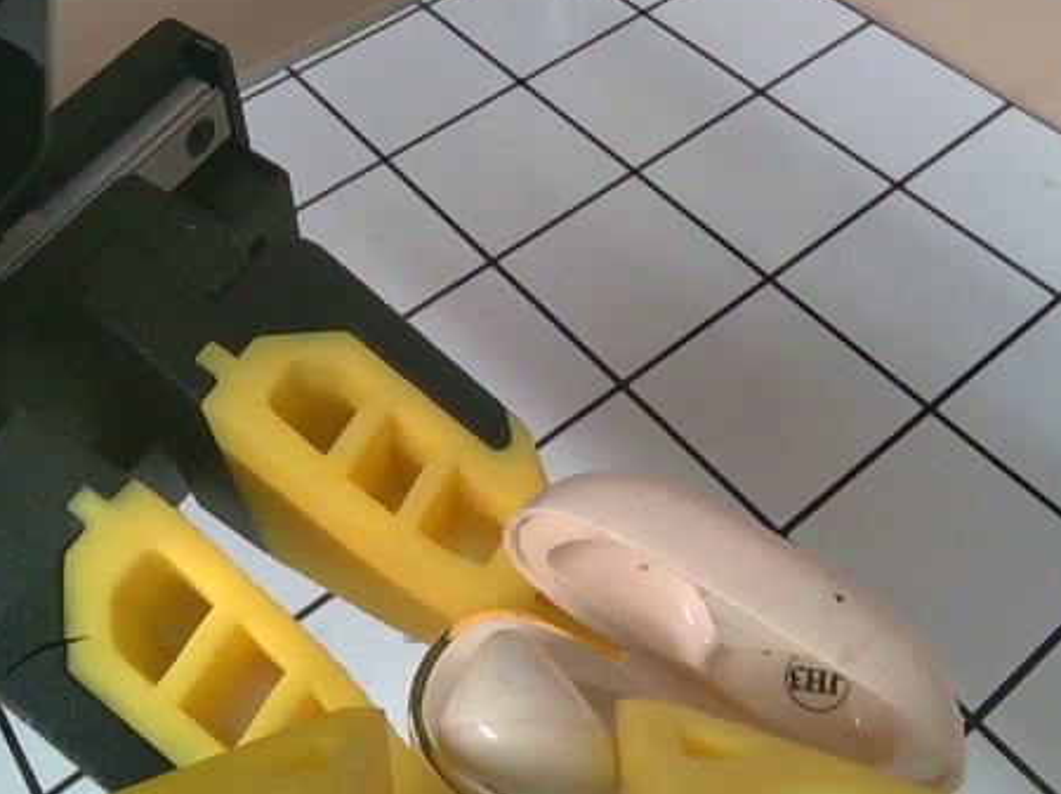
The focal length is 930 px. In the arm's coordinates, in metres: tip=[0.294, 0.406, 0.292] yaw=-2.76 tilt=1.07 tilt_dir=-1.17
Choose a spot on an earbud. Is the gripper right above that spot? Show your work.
Earbud: pixel (522, 738)
Going straight down, the gripper lands at: (498, 751)
Gap right in the image ≈ 0.003 m
Gap up in the image ≈ 0.001 m
Image right, in the arm's axes = (cos(yaw), sin(yaw)) = (cos(-2.76), sin(-2.76)) = (-0.928, -0.372)
Image up, in the arm's axes = (-sin(yaw), cos(yaw)) = (0.372, -0.928)
Move = gap right × image right + gap up × image up = 0.003 × (-0.928, -0.372) + 0.001 × (0.372, -0.928) = (-0.002, -0.002) m
Target = tip + move = (0.294, 0.406) + (-0.002, -0.002) = (0.292, 0.404) m
Distance to move = √((-0.002)² + (-0.002)²) = 0.003 m
Lined up (within 0.02 m)? 0.003 < 0.02, so yes
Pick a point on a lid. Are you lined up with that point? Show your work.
Lid: pixel (706, 597)
Going straight down, the gripper lands at: (498, 751)
Gap right in the image ≈ 0.023 m
Gap up in the image ≈ 0.014 m
Image right, in the arm's axes = (cos(yaw), sin(yaw)) = (cos(-2.76), sin(-2.76)) = (-0.928, -0.372)
Image up, in the arm's axes = (-sin(yaw), cos(yaw)) = (0.372, -0.928)
Move = gap right × image right + gap up × image up = 0.023 × (-0.928, -0.372) + 0.014 × (0.372, -0.928) = (-0.016, -0.022) m
Target = tip + move = (0.294, 0.406) + (-0.016, -0.022) = (0.278, 0.384) m
Distance to move = √((-0.016)² + (-0.022)²) = 0.027 m
Lined up (within 0.02 m)? 0.027 ≥ 0.02, so no
